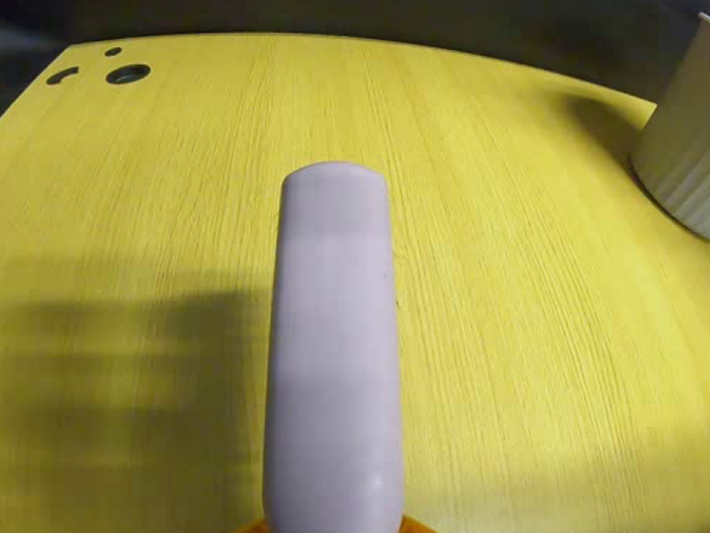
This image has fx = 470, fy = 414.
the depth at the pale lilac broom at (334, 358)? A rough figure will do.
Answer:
12 centimetres
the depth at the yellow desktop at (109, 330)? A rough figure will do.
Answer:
25 centimetres
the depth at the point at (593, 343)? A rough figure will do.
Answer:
29 centimetres
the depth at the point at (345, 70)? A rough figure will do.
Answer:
47 centimetres
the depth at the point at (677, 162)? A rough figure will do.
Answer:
38 centimetres
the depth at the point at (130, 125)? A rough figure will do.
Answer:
37 centimetres
